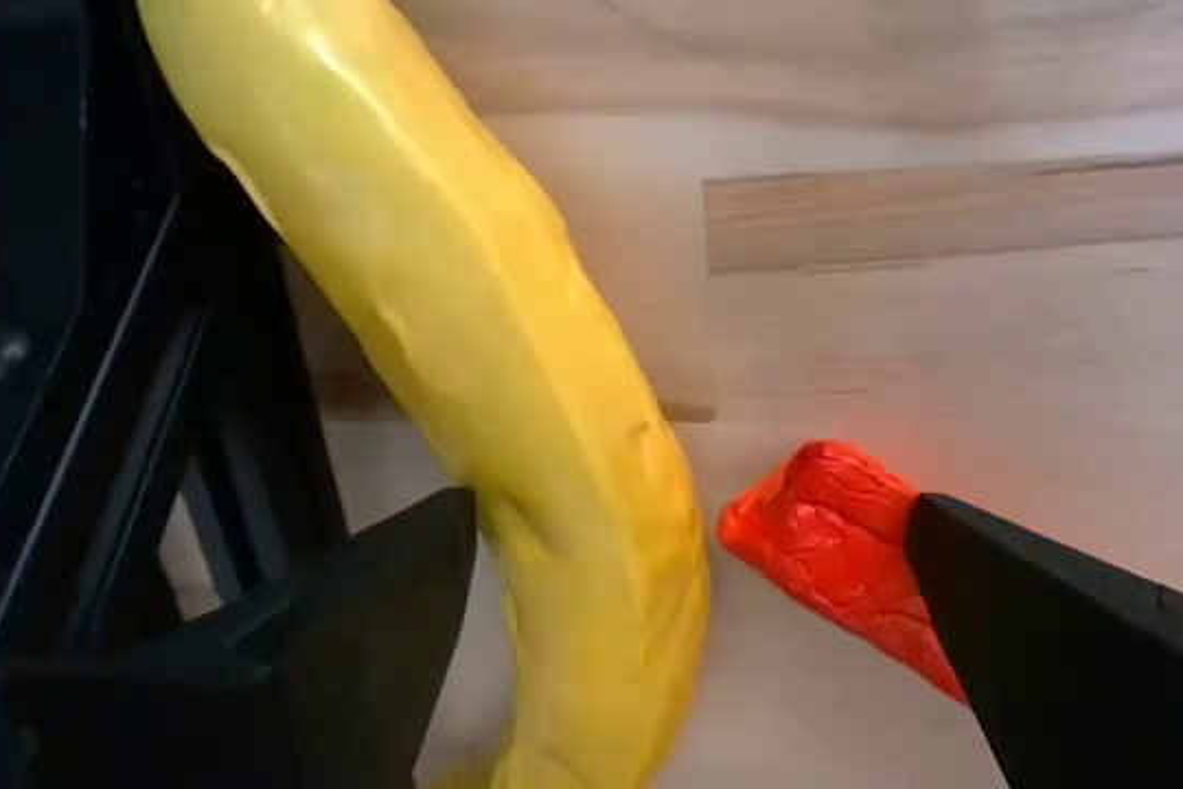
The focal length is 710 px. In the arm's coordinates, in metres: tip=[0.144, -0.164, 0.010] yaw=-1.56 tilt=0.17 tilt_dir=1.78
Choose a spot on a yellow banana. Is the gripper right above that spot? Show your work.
Yellow banana: at (489, 395)
Going straight down, the gripper lands at: (724, 434)
Error right in the image ~ -0.030 m
Error up in the image ~ 0.023 m
Image right, in the arm's axes = (cos(yaw), sin(yaw)) = (cos(-1.56), sin(-1.56)) = (0.011, -1.000)
Image up, in the arm's axes = (-sin(yaw), cos(yaw)) = (1.000, 0.011)
Move = error right * image right + error up * image up = -0.030 * (0.011, -1.000) + 0.023 * (1.000, 0.011) = (0.023, 0.030) m
New position = tip + move = (0.144, -0.164) + (0.023, 0.030) = (0.167, -0.134) m
Length of the move = sqrt(0.023**2 + 0.030**2) = 0.038 m
Lined up (within 0.02 m)? 0.038 >= 0.02, so no
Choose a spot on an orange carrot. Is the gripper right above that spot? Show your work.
Orange carrot: at (837, 551)
Going straight down, the gripper lands at: (724, 434)
Error right in the image ~ 0.022 m
Error up in the image ~ -0.012 m
Image right, in the arm's axes = (cos(yaw), sin(yaw)) = (cos(-1.56), sin(-1.56)) = (0.011, -1.000)
Image up, in the arm's axes = (-sin(yaw), cos(yaw)) = (1.000, 0.011)
Move = error right * image right + error up * image up = 0.022 * (0.011, -1.000) + (-0.012) * (1.000, 0.011) = (-0.012, -0.022) m
New position = tip + move = (0.144, -0.164) + (-0.012, -0.022) = (0.132, -0.186) m
Length of the move = sqrt((-0.012)**2 + (-0.022)**2) = 0.025 m
Lined up (within 0.02 m)? 0.025 >= 0.02, so no
